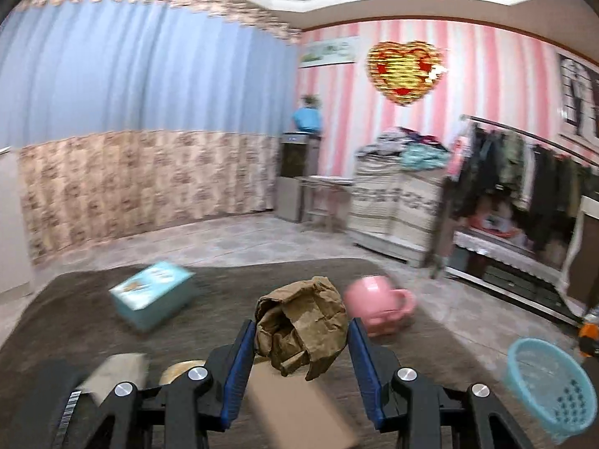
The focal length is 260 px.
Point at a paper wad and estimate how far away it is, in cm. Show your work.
Location: (302, 317)
Edges: (301, 280), (301, 366)
Apparent size = 366 - 280 = 86 px
True size ≈ 3.9 cm
Distance from the camera = focal length × true size / apparent size = 260 × 3.9 / 86 = 11.8 cm
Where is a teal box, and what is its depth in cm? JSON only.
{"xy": [150, 297], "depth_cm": 29.5}
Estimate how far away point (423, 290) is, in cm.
166.4
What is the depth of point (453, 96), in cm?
172.5
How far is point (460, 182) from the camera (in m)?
1.555
